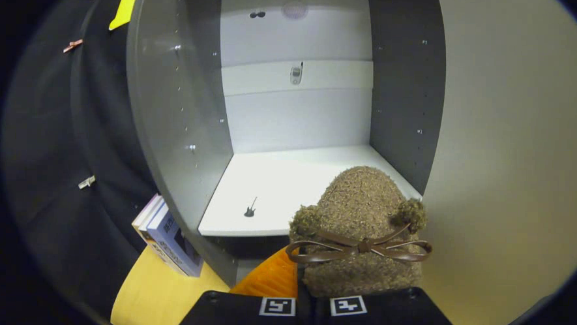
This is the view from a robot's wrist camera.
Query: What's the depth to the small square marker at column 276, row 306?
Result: 6.5 cm, roughly.
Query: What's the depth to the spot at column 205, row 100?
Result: 33.5 cm, roughly.
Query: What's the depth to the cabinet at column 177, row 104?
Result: 23.9 cm, roughly.
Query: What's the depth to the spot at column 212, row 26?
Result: 32.3 cm, roughly.
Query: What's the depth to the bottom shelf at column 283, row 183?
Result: 36.2 cm, roughly.
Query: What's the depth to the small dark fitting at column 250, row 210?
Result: 29.5 cm, roughly.
